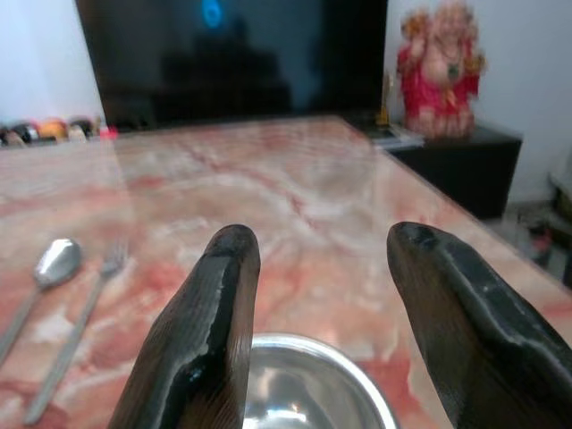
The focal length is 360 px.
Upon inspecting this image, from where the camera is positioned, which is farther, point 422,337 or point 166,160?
point 166,160

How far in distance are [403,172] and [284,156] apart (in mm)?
218

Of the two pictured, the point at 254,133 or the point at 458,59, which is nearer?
the point at 254,133

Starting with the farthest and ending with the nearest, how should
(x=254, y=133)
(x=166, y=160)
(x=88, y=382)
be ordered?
(x=254, y=133) → (x=166, y=160) → (x=88, y=382)

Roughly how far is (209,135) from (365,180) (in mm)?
458

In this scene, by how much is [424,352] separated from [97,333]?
0.913 feet

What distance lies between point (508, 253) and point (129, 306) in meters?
0.370

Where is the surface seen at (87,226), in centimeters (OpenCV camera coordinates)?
(-25.0, 1.8, 45.7)

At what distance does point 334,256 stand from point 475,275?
30.4 cm

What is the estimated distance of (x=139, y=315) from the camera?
304mm

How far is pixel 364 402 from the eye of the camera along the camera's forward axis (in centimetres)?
17.9

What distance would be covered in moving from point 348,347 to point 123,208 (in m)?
0.375

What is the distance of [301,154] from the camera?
0.695 meters

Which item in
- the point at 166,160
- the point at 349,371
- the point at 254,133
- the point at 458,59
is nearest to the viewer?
the point at 349,371

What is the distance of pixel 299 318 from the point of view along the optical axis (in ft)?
0.955

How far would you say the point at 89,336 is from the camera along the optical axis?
283 mm

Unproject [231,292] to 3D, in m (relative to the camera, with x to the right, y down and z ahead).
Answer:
(-0.010, 0.015, 0.067)

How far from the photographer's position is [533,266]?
344 mm

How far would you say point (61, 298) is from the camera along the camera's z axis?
32.9 cm

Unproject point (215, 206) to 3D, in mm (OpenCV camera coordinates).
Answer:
(-93, -8, 492)

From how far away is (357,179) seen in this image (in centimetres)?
56.3

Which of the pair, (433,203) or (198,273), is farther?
(433,203)

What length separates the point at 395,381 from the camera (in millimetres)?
237
